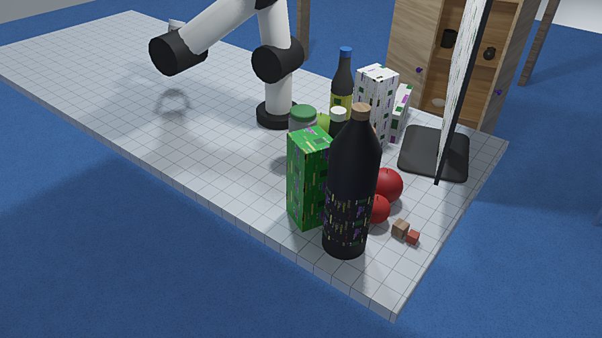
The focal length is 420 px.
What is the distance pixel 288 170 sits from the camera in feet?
2.73

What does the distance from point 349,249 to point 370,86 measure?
40.2cm

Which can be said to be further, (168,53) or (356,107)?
(168,53)

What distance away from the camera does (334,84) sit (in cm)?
107.5

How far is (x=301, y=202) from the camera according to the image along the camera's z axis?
81.7cm

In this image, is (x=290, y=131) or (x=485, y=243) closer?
(x=290, y=131)

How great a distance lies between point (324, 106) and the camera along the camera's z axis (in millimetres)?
1267

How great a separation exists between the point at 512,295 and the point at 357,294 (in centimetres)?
131.7

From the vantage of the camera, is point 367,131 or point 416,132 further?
point 416,132

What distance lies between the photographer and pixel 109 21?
70.87 inches

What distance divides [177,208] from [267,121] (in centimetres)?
117.1

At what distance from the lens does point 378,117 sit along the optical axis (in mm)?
1029

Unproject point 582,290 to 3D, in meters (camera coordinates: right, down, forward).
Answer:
(1.205, 0.521, 1.795)

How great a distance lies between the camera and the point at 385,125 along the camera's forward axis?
1.06 metres

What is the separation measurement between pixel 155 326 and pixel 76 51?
107.5 cm

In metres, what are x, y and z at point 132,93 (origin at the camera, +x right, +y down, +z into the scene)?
(-0.522, -0.235, 1.303)

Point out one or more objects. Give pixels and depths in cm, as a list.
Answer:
- box (400, 110): 108.4 cm
- monitor (427, 138): 112.8 cm
- bottle (351, 186): 69.1 cm
- block (400, 228): 84.1 cm

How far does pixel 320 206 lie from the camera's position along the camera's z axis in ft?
2.75
